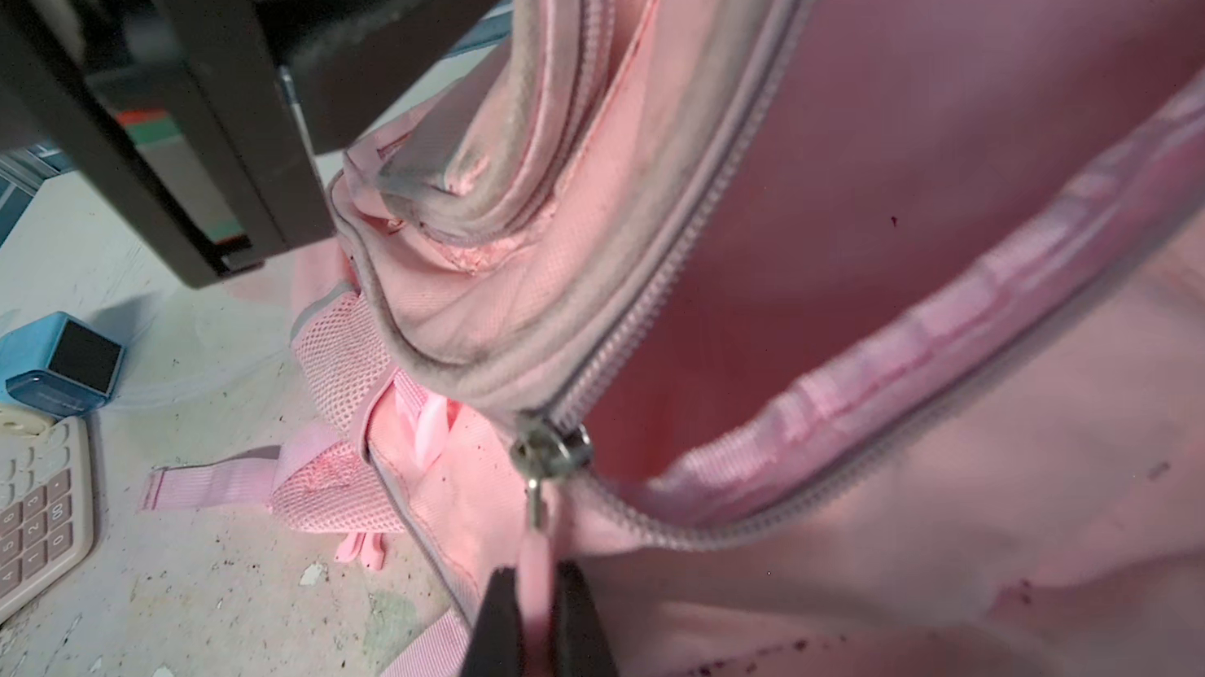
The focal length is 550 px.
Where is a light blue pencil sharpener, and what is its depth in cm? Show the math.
Pixel: (52, 371)
Opposite edges: (22, 326), (64, 417)
Size in the image = √((64 − 22)² + (417 − 326)²) = 100 px
Actual size ≈ 7.2 cm
Depth = focal length × actual size ÷ size in the image = 550 × 7.2 ÷ 100 = 39.6 cm
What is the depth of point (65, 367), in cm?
40.6
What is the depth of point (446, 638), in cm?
25.4
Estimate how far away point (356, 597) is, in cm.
28.3
